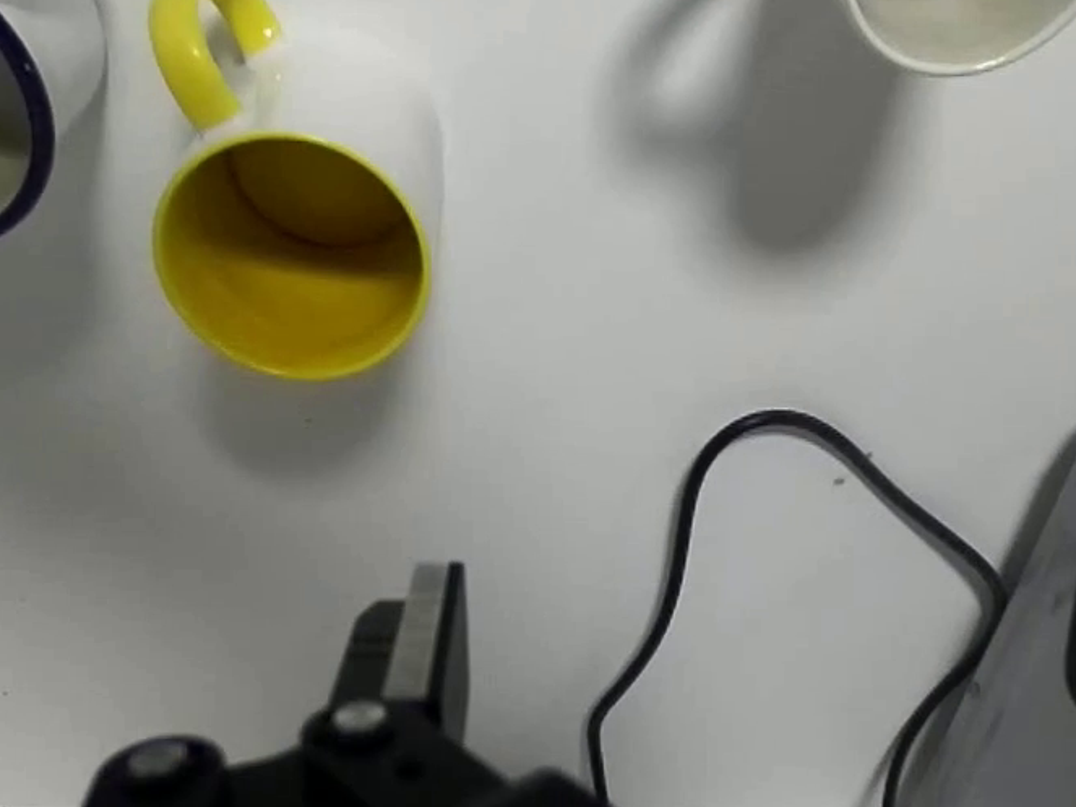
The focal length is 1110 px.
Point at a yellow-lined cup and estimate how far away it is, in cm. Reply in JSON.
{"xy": [297, 208], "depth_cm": 41.0}
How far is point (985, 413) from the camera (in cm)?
49.4
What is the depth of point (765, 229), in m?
0.436
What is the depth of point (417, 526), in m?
0.519
